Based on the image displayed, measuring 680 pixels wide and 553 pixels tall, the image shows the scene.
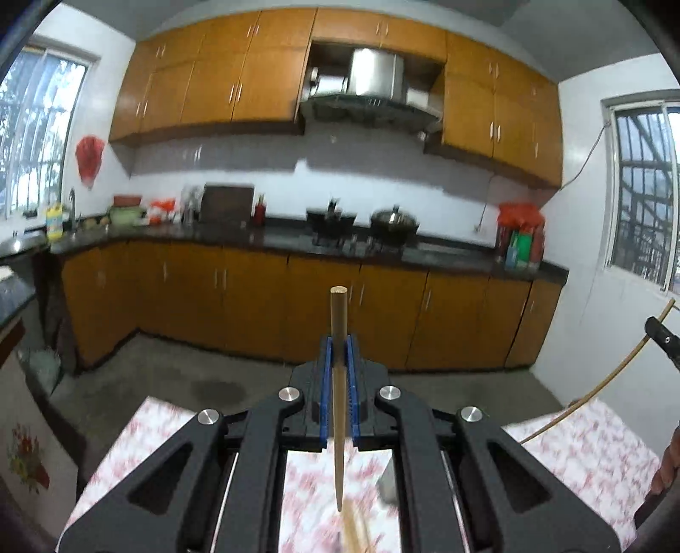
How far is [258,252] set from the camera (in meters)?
1.357

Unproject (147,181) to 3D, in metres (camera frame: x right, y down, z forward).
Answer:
(-1.697, -0.837, 1.749)

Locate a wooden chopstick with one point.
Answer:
(338, 382)

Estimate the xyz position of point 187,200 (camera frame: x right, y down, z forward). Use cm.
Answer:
(-116.3, -57.5, 170.8)

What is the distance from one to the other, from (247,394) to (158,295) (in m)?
0.868

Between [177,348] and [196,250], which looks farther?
[177,348]

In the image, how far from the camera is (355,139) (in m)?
1.730

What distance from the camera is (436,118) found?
1.295 metres

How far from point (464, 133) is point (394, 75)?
0.592m

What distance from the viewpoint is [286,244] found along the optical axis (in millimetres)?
1392

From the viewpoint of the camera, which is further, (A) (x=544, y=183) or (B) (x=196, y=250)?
(A) (x=544, y=183)

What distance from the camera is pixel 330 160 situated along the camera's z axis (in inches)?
69.71

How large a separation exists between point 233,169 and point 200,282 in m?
0.925

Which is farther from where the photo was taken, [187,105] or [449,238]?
[449,238]

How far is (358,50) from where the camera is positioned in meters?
1.261

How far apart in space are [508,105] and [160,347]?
3.010 meters

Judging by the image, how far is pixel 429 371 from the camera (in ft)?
5.373

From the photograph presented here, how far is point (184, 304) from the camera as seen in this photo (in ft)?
4.713
